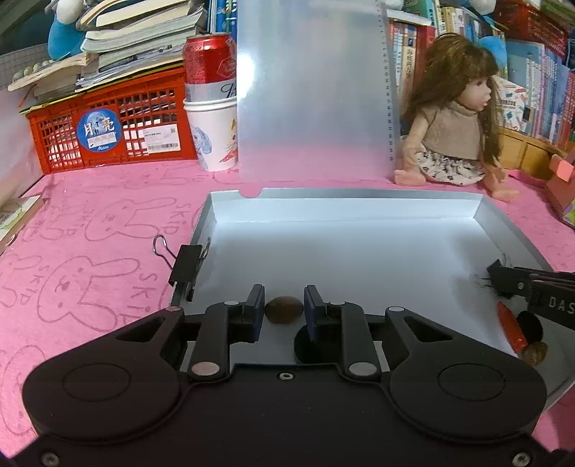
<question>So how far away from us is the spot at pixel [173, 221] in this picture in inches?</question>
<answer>10.0 inches.</answer>
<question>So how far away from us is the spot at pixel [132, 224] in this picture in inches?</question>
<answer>9.8 inches.</answer>
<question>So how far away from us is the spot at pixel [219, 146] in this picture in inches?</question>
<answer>12.9 inches.</answer>
